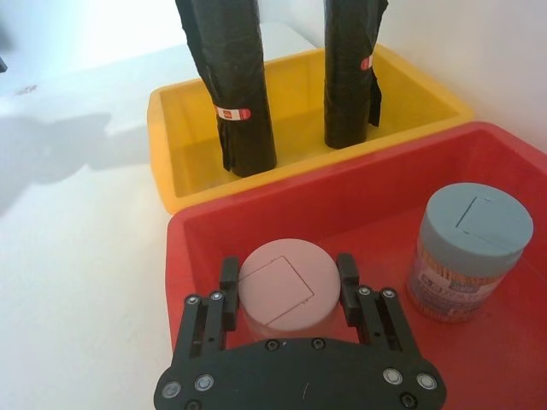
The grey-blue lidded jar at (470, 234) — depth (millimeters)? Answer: ~162 mm
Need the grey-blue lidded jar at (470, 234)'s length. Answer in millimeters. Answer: ~86 mm
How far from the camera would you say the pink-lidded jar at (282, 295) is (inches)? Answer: ~6.2 in
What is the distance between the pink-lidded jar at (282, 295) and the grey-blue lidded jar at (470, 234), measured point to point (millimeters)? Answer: ~96 mm
